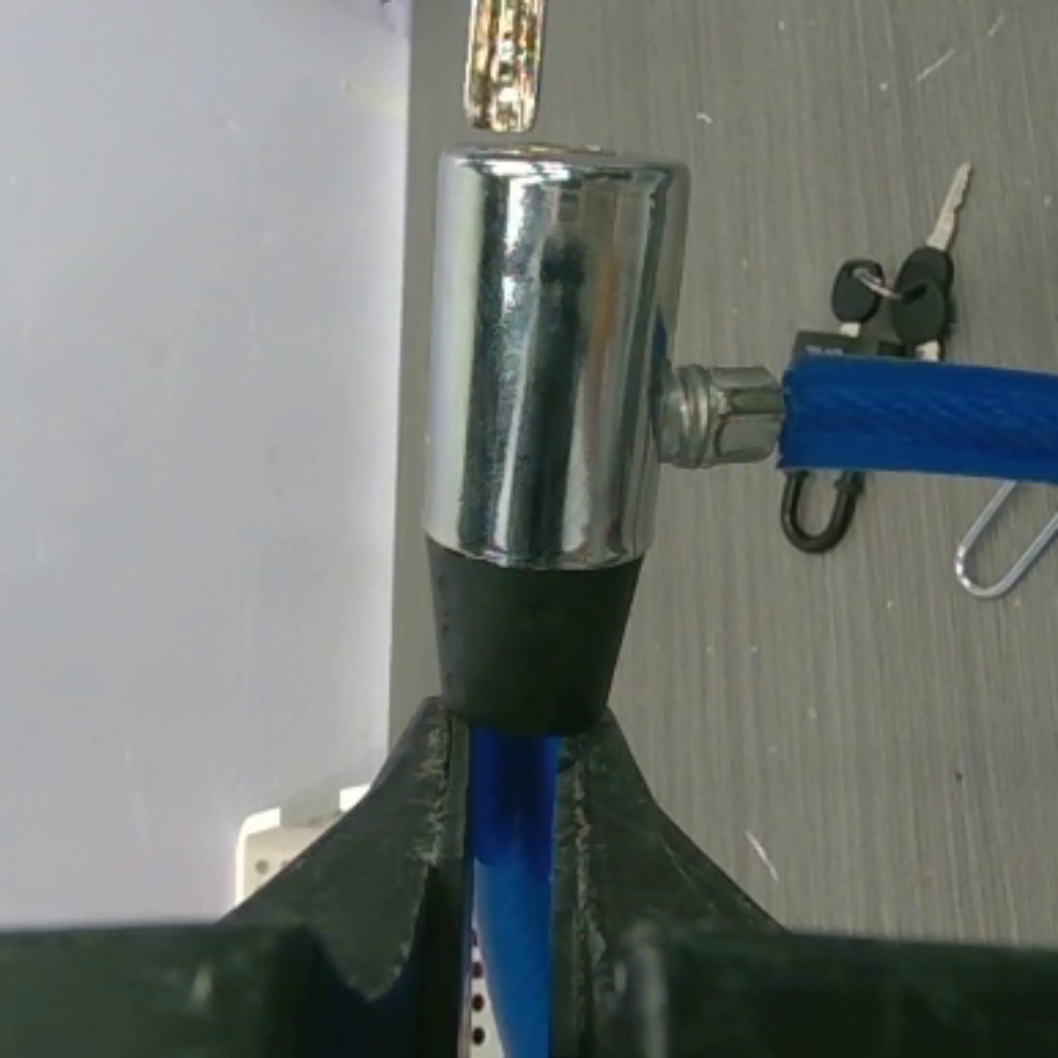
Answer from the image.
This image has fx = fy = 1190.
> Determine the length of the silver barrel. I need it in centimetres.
4.0 centimetres
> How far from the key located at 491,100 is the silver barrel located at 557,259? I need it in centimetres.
3.0 centimetres
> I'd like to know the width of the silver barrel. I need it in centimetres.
2.3 centimetres
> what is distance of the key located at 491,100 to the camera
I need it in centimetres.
12.8 centimetres
